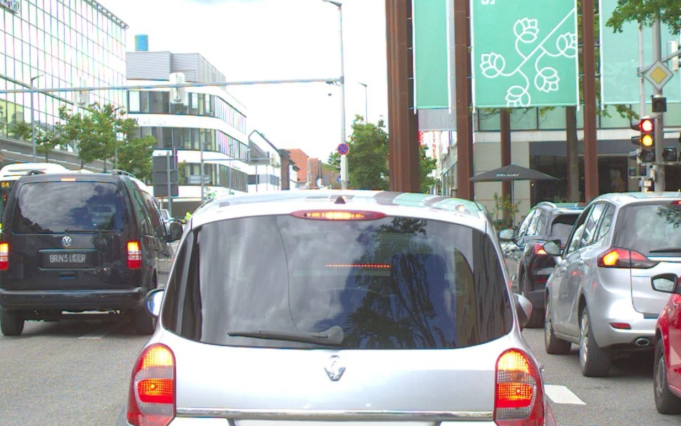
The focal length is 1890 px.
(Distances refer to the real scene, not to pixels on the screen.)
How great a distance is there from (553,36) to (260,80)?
10.2 meters

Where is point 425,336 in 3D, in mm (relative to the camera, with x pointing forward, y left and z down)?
(6720, -303, 436)

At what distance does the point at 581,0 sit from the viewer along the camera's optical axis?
212ft

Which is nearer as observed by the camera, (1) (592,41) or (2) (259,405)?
(2) (259,405)

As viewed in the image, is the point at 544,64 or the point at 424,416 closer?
the point at 424,416

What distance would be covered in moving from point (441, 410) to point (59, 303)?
14.6 meters

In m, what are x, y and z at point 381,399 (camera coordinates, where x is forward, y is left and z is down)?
(6.86, -0.15, 0.67)

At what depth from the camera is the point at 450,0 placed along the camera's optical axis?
64.8 m

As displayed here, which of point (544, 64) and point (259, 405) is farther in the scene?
point (544, 64)

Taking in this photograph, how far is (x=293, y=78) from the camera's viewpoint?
65313mm

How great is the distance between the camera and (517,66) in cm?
6475

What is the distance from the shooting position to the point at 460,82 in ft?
212

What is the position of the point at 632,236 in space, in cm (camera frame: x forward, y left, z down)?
(1642, -254, 21)

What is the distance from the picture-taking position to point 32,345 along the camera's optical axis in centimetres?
1965

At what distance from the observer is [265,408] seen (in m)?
6.67

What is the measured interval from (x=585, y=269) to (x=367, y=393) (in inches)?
480

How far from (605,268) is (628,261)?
652 millimetres

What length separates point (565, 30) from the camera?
212ft

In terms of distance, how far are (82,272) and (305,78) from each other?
147ft

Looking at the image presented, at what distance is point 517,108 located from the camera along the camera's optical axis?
231ft

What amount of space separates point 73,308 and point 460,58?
4488 cm
